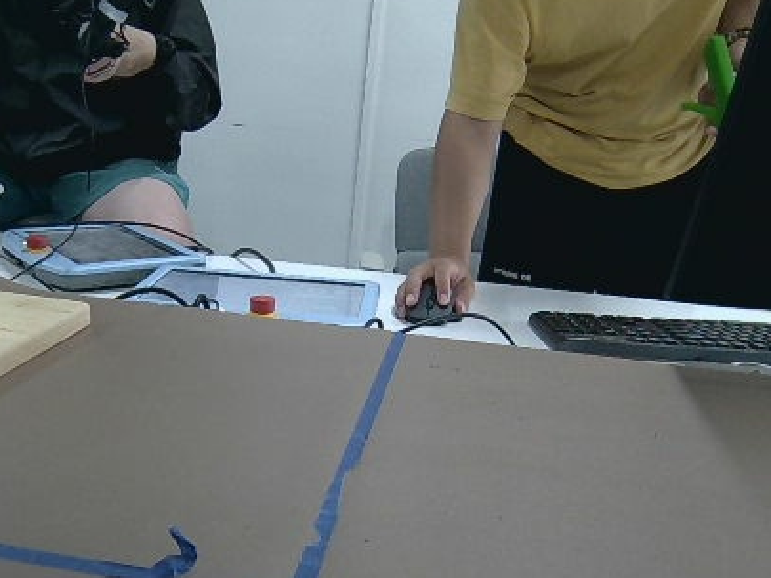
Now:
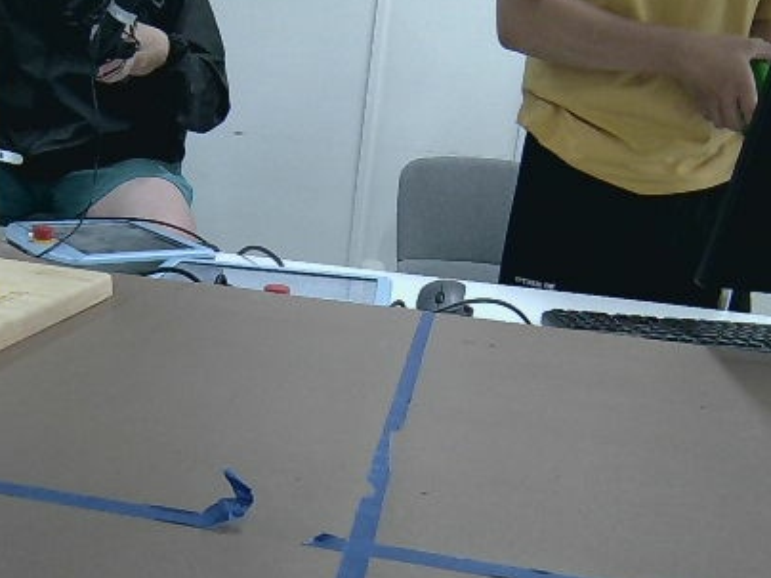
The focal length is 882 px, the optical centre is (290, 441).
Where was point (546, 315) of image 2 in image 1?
[532, 318]
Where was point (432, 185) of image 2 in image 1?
[429, 175]
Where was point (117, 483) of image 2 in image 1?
[73, 537]
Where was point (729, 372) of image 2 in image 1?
[689, 394]
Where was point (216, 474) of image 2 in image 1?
[169, 524]
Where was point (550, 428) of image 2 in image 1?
[501, 463]
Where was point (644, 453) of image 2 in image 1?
[588, 489]
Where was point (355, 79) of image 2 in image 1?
[353, 68]
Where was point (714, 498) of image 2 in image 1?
[648, 539]
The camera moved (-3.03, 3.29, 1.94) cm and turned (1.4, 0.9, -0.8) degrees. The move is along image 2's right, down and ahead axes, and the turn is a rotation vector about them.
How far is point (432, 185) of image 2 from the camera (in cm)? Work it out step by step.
Same point in image 1: (429, 175)
Lens distortion: small
Without the rotation = (429, 175) rotated by (-1.4, -0.9, 0.8) degrees = (417, 201)
Disparity in y = 201 − 185 = 16 px
Pixels from centre = 201 − 441 = -240 px
Depth = (focal length × move down − pixels from centre × move ahead) ÷ disparity = (882 × 3.29 − (-240) × 1.94) ÷ 16 = (2901.78 − (-465.6)) ÷ 16 = 3367.38 ÷ 16 = 210.5 cm
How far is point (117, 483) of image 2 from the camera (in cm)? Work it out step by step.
Same point in image 1: (73, 537)
Lens distortion: small
Without the rotation = (73, 537) rotated by (-1.4, -0.9, 0.8) degrees = (56, 556)
Disparity in y = 556 − 483 = 73 px
Pixels from centre = 556 − 441 = 115 px
Depth = (focal length × move down − pixels from centre × move ahead) ÷ disparity = (882 × 3.29 − 115 × 1.94) ÷ 73 = (2901.78 − 223.1) ÷ 73 = 2678.68 ÷ 73 = 36.7 cm
